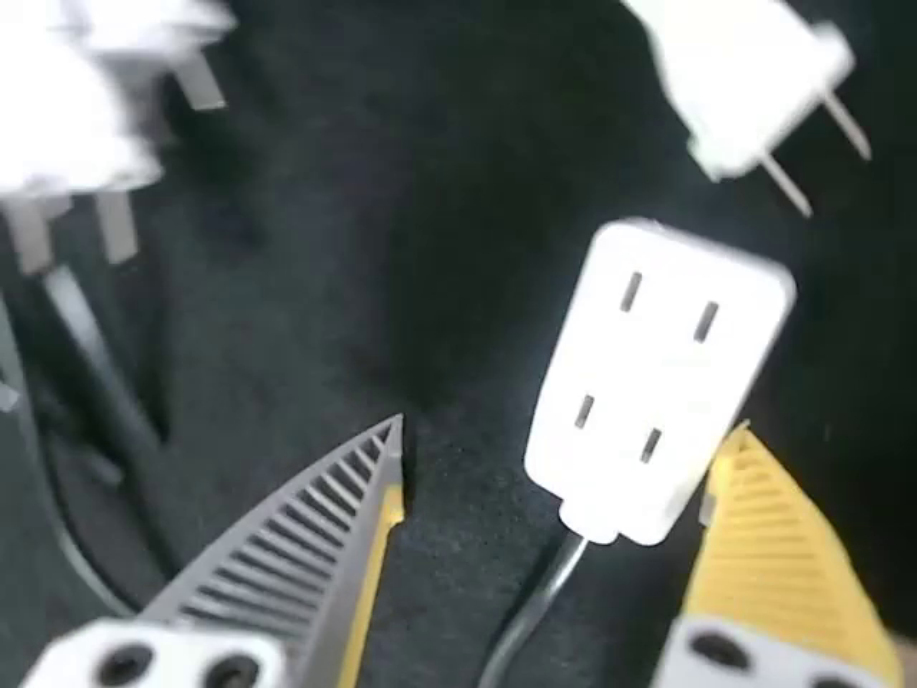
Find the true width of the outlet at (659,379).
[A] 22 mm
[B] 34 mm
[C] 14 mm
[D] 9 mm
B
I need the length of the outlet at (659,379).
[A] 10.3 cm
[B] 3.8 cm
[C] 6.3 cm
C
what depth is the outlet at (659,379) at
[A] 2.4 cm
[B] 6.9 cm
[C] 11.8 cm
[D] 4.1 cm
C
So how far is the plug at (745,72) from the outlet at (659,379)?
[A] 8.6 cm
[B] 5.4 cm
B
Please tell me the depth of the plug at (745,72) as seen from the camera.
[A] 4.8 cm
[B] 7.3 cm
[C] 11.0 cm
C
